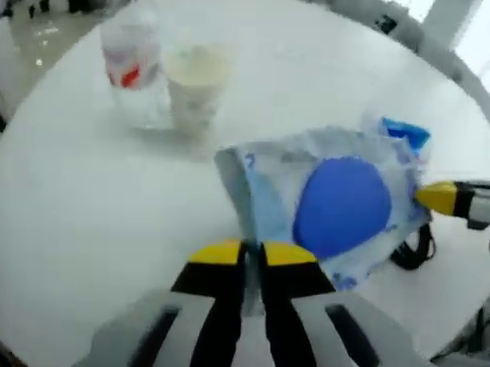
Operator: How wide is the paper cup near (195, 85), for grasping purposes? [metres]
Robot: 0.051 metres
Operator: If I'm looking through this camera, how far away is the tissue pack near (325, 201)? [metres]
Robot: 0.144 metres
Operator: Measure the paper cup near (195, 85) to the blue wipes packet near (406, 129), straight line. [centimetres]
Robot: 31.4 centimetres
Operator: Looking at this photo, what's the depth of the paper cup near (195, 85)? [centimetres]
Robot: 17.5 centimetres
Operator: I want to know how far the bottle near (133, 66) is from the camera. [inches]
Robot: 6.4 inches
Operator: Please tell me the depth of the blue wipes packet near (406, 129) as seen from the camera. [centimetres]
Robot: 27.7 centimetres
